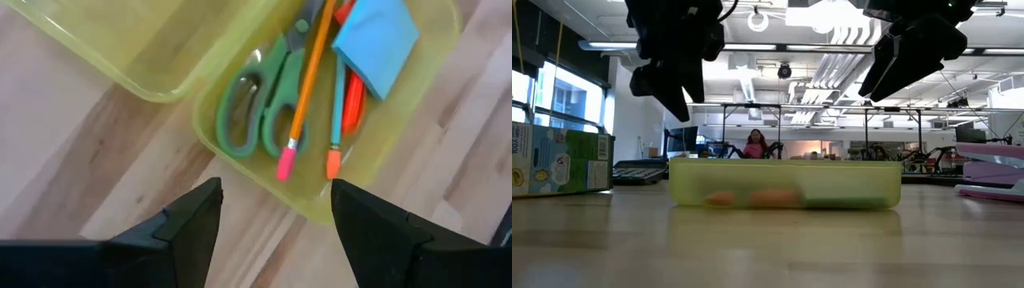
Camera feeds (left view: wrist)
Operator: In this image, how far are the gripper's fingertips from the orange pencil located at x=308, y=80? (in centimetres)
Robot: 12.5 cm.
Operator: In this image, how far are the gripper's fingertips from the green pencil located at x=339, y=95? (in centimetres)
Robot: 14.1 cm.
